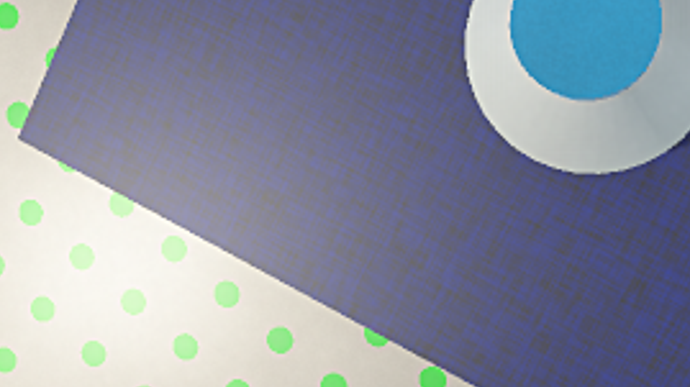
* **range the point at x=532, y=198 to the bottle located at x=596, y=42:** 16.5 cm
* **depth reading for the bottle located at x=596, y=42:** 20.0 cm
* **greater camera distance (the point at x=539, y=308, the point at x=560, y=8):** the point at x=539, y=308
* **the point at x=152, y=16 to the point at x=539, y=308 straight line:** 17.9 cm
